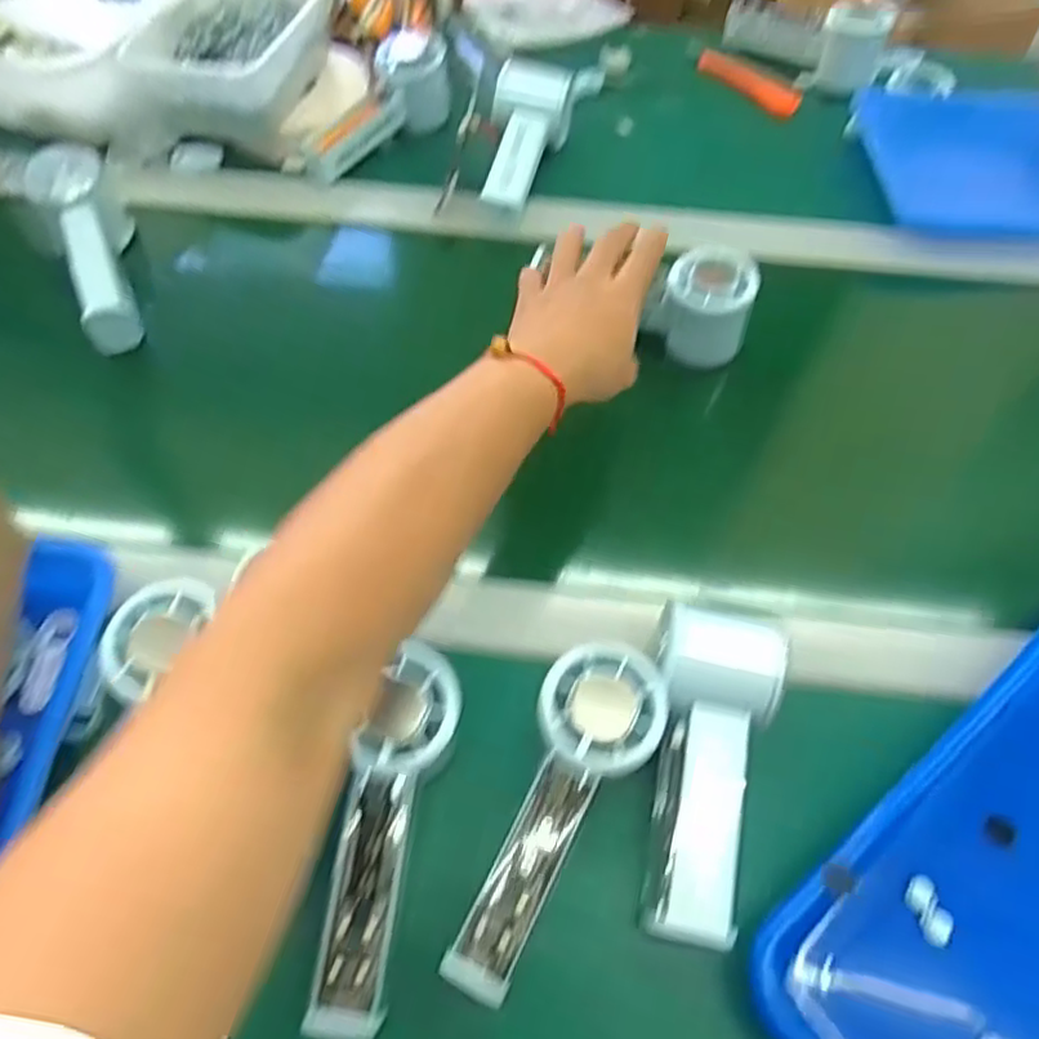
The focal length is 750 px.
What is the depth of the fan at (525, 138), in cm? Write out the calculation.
Opposite edges: (538, 61), (509, 209)
Physical size ≈ 12.4 cm
Size in the image = √((538 − 509)² + (209 − 61)²) = 151 px
Distance = focal length × physical size / size in the image = 750 × 12.4 / 151 = 61.6 cm
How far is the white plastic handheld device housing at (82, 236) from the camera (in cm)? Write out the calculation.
Opposite edges: (54, 143), (106, 355)
Physical size ≈ 15.7 cm
Size in the image = √((106 − 54)² + (355 − 143)²) = 218 px
Distance = focal length × physical size / size in the image = 750 × 15.7 / 218 = 54.0 cm
